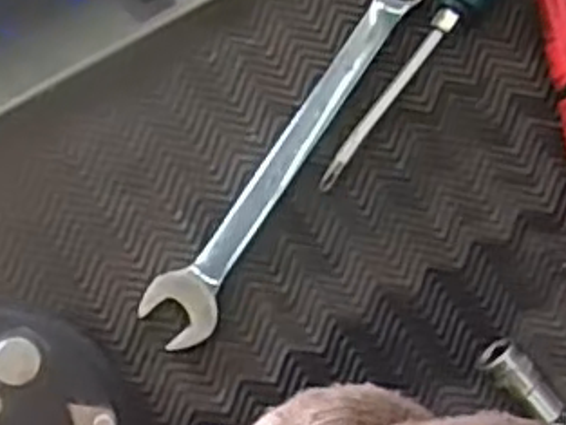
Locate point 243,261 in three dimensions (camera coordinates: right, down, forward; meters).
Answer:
(-0.017, 0.021, 0.449)

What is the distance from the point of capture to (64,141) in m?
0.45

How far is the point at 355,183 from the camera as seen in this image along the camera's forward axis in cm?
45.9

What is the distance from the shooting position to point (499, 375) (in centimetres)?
45.0

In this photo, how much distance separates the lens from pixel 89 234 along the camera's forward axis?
1.465 feet

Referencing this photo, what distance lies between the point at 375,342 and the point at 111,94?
0.16 metres

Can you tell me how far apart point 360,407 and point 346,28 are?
21.9 cm

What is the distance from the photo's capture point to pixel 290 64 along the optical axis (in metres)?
0.46

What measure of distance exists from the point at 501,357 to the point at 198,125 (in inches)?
6.66

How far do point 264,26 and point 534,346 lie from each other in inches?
7.56

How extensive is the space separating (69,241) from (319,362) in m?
0.12

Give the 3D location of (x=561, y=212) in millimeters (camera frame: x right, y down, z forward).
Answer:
(129, 0, 471)

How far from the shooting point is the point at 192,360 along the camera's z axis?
44.5 centimetres

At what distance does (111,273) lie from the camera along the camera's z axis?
1.462ft

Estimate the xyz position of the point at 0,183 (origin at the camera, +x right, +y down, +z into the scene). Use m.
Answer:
(-0.122, -0.013, 0.443)

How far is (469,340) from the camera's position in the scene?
0.47 m

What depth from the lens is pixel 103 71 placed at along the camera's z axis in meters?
0.45

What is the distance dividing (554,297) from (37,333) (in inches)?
9.14
